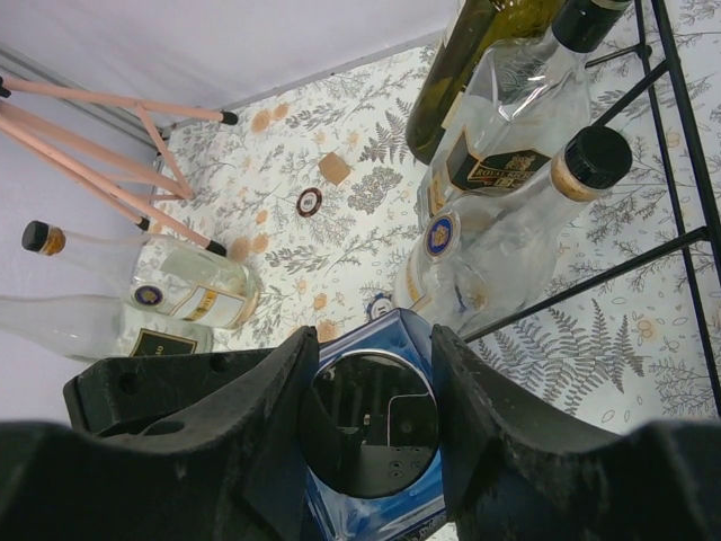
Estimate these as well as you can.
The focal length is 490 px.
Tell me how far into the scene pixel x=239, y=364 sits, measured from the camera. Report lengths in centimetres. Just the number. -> 18.3
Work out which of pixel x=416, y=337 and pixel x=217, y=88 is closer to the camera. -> pixel x=416, y=337
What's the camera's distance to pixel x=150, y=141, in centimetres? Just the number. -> 93.3
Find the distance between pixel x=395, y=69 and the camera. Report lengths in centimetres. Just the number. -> 60.4
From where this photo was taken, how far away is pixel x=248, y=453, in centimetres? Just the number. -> 6.7
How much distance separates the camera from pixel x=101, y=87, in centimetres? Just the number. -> 81.4
